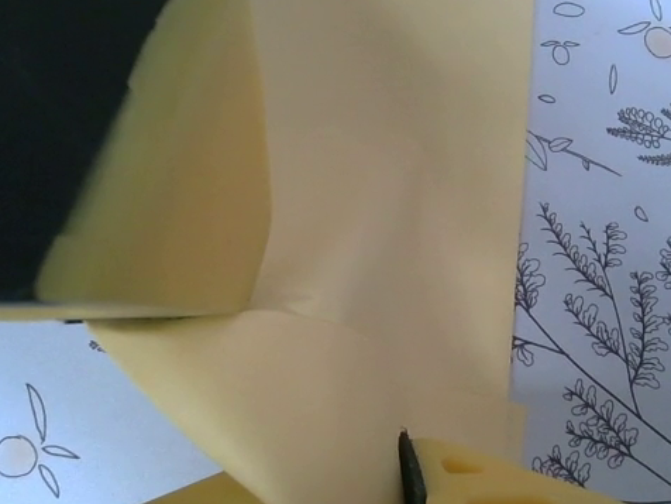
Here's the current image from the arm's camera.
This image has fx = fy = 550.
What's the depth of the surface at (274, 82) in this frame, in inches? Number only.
5.2
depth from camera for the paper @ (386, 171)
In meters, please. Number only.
0.127
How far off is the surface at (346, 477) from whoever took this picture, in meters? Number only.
0.072
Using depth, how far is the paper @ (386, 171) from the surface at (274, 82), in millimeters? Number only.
34
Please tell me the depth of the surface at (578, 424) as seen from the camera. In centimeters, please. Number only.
11.6
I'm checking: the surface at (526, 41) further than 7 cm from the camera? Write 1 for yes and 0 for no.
1
